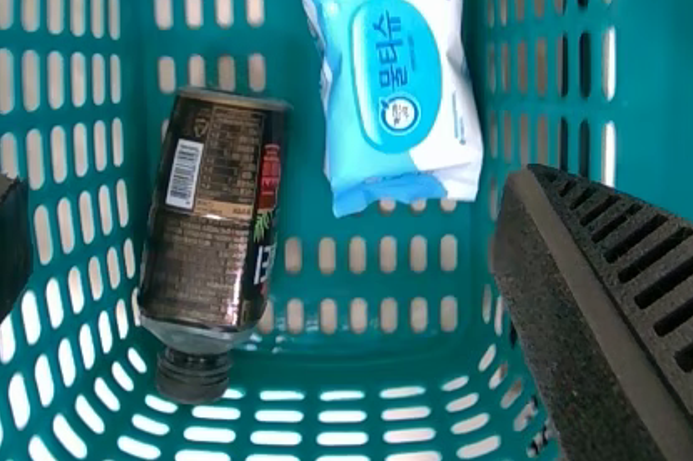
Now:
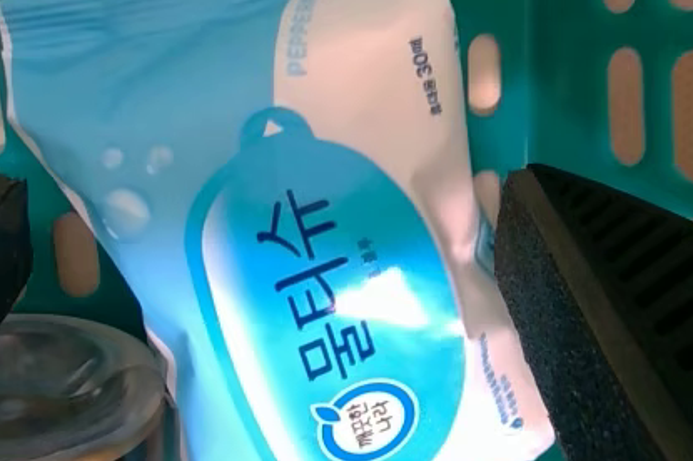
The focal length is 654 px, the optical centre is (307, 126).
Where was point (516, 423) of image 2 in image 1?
[462, 141]
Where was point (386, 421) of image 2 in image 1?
[406, 116]
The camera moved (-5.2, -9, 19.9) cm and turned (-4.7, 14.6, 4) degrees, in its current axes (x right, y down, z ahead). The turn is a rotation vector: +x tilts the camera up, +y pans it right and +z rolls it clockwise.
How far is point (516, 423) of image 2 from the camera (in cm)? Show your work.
Match in image 1: (462, 141)
Lens distortion: small
Corrected for the turn = (462, 141) rotated by (4.7, -14.6, -4) degrees = (292, 83)
Parallax in y = 83 - 423 = -340 px
Pixels from centre = 83 - 126 = -43 px
Depth = (focal length × move down - pixels from centre × move ahead) / parallax = (654 × (-9) - (-43) × 19.9) / (-340) = (-5886 - (-855.7)) / (-340) = -5030.3 / (-340) = 14.8 cm
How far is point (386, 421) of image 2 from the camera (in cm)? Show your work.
Match in image 1: (406, 116)
Lens distortion: small
Corrected for the turn = (406, 116) rotated by (4.7, -14.6, -4) degrees = (236, 61)
Parallax in y = 61 - 421 = -360 px
Pixels from centre = 61 - 126 = -65 px
Depth = (focal length × move down - pixels from centre × move ahead) / parallax = (654 × (-9) - (-65) × 19.9) / (-360) = (-5886 - (-1293.5)) / (-360) = -4592.5 / (-360) = 12.8 cm
